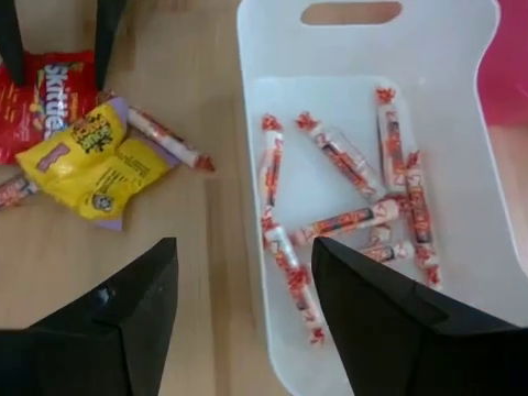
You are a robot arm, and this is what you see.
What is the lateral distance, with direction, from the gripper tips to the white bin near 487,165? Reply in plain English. Measured sideways from the fingers, the position of the white bin near 487,165 is 133 mm right.
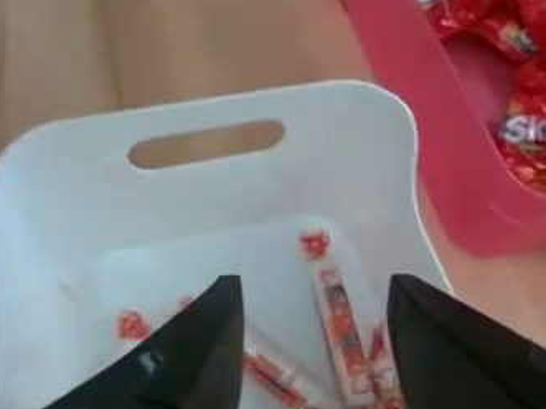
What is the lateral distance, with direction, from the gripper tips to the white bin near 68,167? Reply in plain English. Measured sideways from the fingers, the position of the white bin near 68,167 is 81 mm left.
